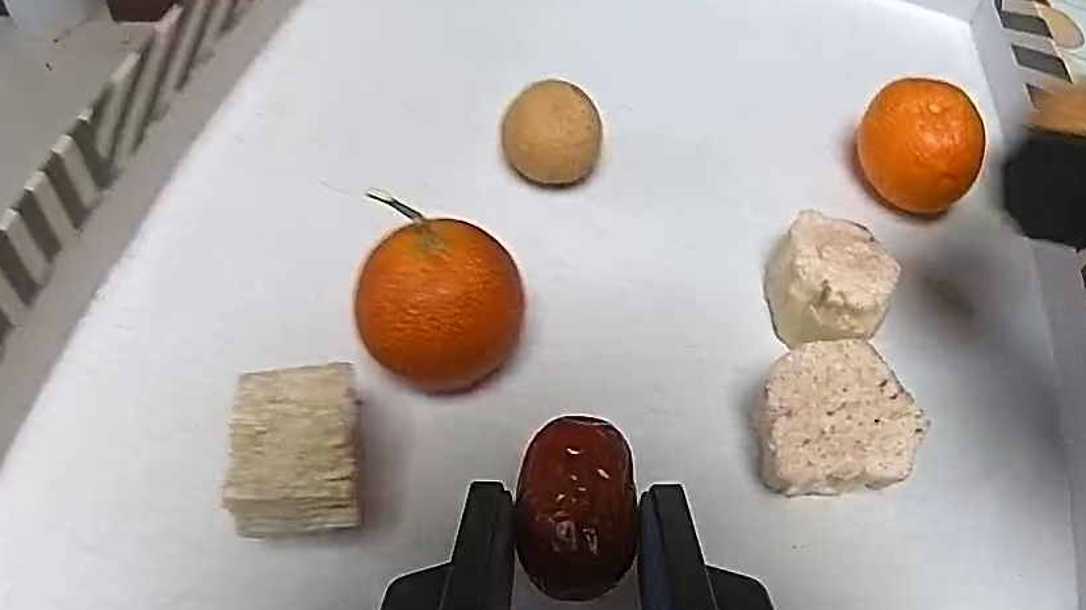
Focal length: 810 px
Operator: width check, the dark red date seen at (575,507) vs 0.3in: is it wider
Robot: yes
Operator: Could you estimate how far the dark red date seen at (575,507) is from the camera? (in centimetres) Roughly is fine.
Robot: Depth: 12cm.
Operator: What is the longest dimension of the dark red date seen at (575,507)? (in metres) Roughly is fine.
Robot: It's 0.03m long.
